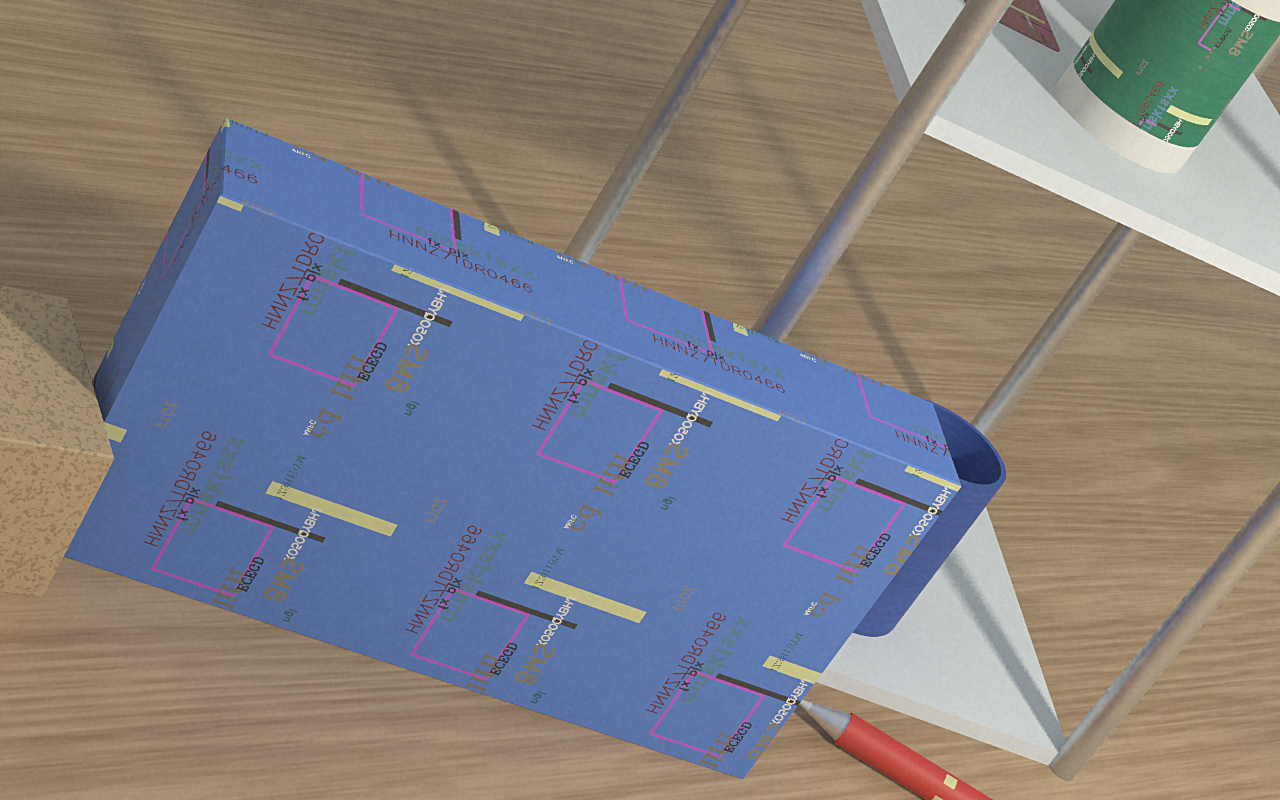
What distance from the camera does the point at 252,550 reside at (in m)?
1.010

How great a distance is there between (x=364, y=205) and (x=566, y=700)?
0.815 ft

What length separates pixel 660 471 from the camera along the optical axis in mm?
1009

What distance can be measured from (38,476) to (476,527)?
18.1 cm

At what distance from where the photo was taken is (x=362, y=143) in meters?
1.409

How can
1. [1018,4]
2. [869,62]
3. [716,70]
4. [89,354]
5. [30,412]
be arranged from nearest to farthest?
[30,412]
[89,354]
[1018,4]
[716,70]
[869,62]

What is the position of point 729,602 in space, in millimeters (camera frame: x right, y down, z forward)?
(38, 86, 1054)

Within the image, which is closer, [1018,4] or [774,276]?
[1018,4]

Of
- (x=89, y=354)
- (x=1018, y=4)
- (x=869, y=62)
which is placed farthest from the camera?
(x=869, y=62)

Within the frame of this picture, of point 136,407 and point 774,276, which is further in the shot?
point 774,276

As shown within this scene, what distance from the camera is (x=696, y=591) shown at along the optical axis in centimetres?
104.9

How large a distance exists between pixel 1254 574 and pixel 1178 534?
2.25 inches

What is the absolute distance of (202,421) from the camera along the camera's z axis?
97.1 centimetres

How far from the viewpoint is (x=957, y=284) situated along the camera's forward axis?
1682 mm

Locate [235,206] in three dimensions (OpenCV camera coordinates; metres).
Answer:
(-0.149, -0.071, 0.916)

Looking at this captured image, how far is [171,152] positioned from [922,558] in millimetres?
442

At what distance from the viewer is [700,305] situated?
1.464 meters

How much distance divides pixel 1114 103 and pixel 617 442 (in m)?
0.287

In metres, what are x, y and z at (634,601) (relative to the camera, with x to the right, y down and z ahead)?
(-0.002, 0.085, 1.048)

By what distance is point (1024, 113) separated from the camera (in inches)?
42.97

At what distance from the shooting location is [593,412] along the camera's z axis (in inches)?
38.91

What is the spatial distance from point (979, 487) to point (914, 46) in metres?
0.232
